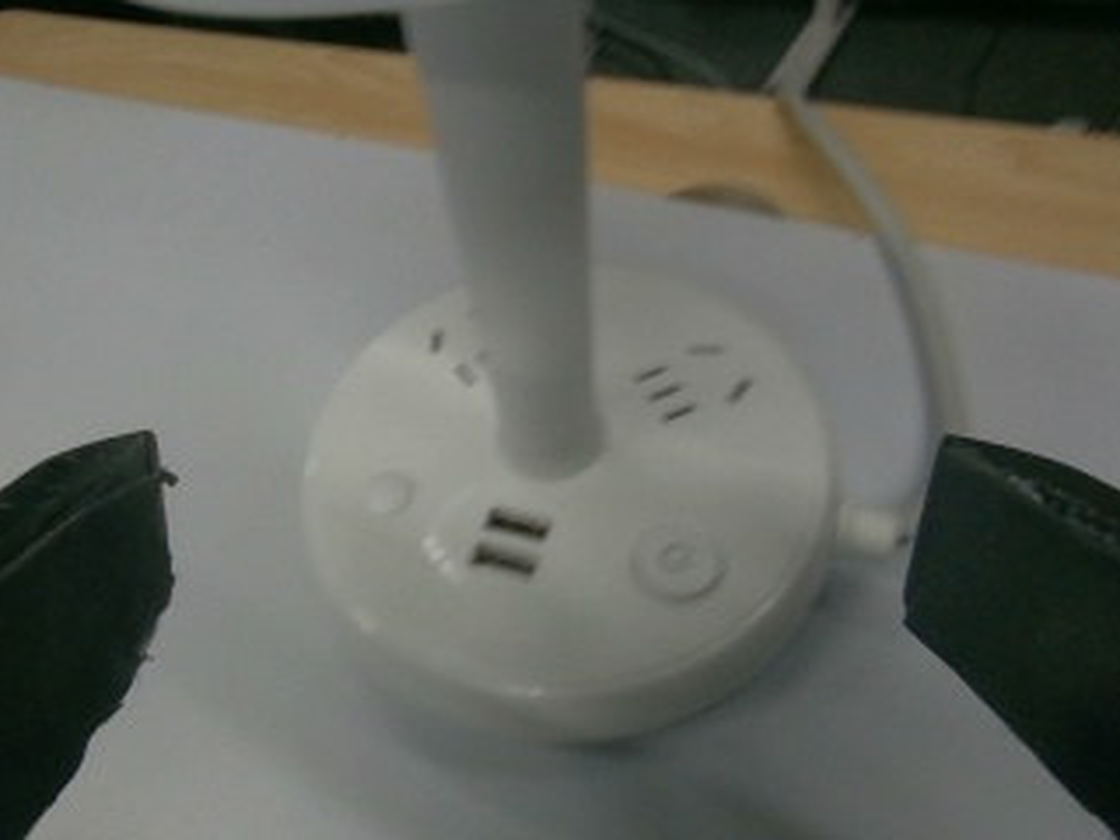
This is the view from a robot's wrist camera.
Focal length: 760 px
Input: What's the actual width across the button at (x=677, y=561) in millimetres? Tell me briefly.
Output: Looks like 15 mm.
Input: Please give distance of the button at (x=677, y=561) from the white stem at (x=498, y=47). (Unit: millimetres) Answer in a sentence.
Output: I get 97 mm.
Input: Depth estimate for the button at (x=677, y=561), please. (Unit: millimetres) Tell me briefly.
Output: About 146 mm.
